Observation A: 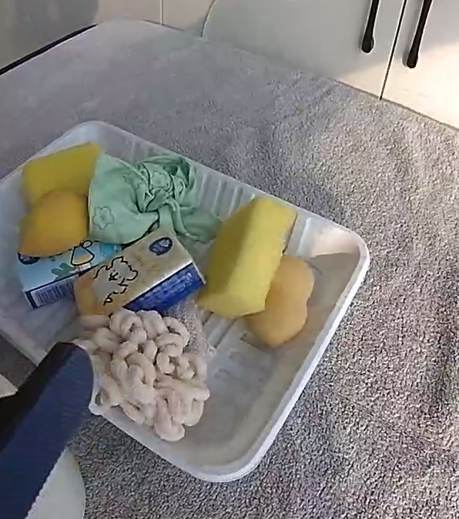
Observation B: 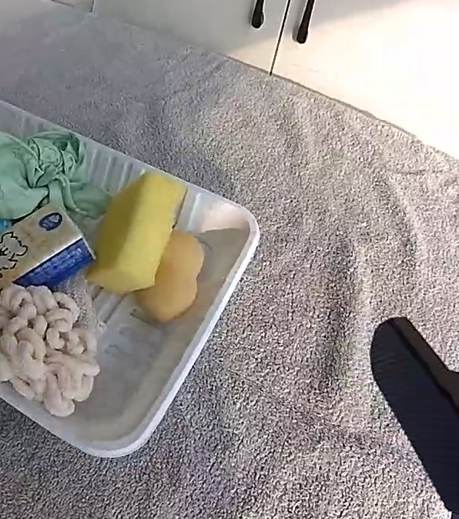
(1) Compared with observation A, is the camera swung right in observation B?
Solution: Yes.
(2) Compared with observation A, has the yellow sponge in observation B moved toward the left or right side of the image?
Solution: Left.
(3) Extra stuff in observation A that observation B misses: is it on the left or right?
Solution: Left.
